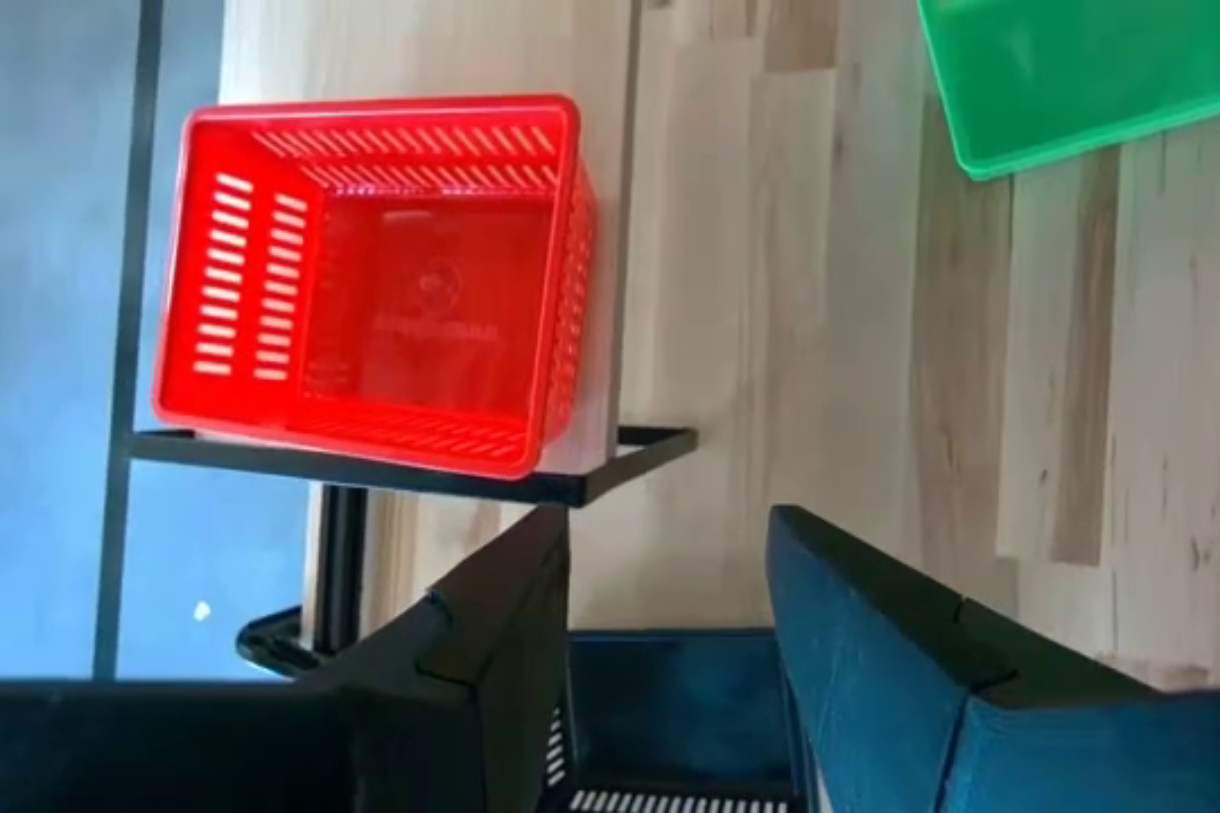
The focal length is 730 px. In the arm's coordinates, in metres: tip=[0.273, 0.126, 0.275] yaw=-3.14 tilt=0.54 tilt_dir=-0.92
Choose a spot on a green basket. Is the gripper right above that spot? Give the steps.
Green basket: pixel (1069, 75)
Where the gripper would land: (826, 487)
Gap right in the image ≈ 0.119 m
Gap up in the image ≈ 0.200 m
Image right, in the arm's axes = (cos(yaw), sin(yaw)) = (cos(-3.14), sin(-3.14)) = (-1.000, -0.002)
Image up, in the arm's axes = (-sin(yaw), cos(yaw)) = (0.002, -1.000)
Move = gap right × image right + gap up × image up = 0.119 × (-1.000, -0.002) + 0.200 × (0.002, -1.000) = (-0.119, -0.200) m
New position = tip + move = (0.273, 0.126) + (-0.119, -0.200) = (0.154, -0.074) m
Distance to move = √((-0.119)² + (-0.200)²) = 0.233 m
Lined up (within 0.02 m)? 0.233 ≥ 0.02, so no
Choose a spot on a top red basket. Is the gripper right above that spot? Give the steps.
Top red basket: pixel (387, 233)
Where the gripper would land: (826, 487)
Gap right in the image ≈ -0.159 m
Gap up in the image ≈ 0.106 m
Image right, in the arm's axes = (cos(yaw), sin(yaw)) = (cos(-3.14), sin(-3.14)) = (-1.000, -0.002)
Image up, in the arm's axes = (-sin(yaw), cos(yaw)) = (0.002, -1.000)
Move = gap right × image right + gap up × image up = -0.159 × (-1.000, -0.002) + 0.106 × (0.002, -1.000) = (0.159, -0.106) m
New position = tip + move = (0.273, 0.126) + (0.159, -0.106) = (0.432, 0.020) m
Distance to move = √(0.159² + (-0.106)²) = 0.191 m
Lined up (within 0.02 m)? 0.191 ≥ 0.02, so no
